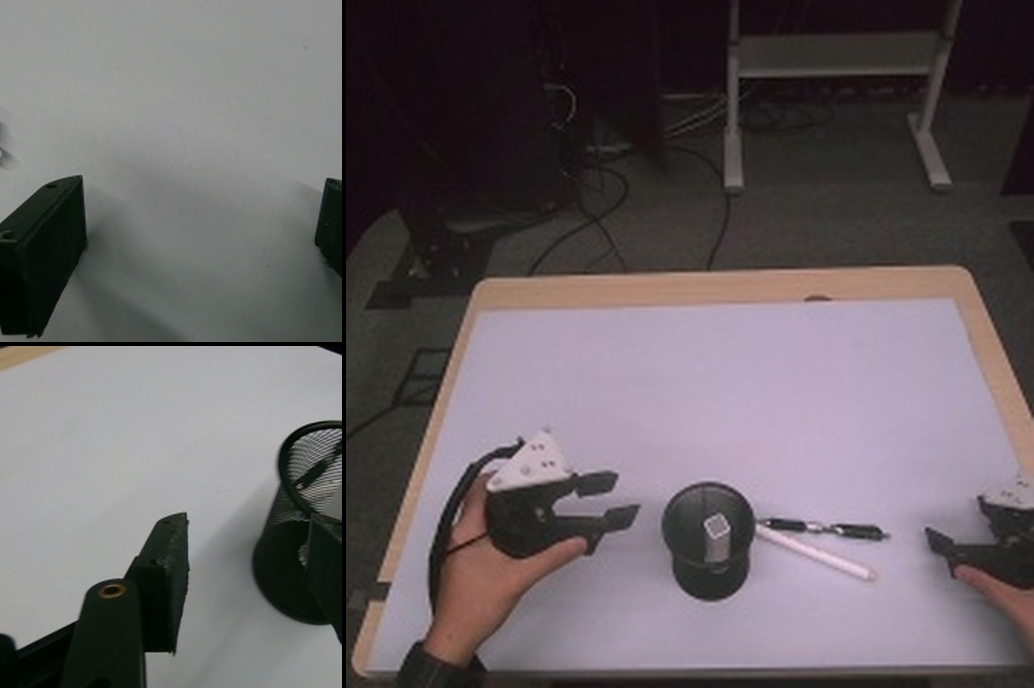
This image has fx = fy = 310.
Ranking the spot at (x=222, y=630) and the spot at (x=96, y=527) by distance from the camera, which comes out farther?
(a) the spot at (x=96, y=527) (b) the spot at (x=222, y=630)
a
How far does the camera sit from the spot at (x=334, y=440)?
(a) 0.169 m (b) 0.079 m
a
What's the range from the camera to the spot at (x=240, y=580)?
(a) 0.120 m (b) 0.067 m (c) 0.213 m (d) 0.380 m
c
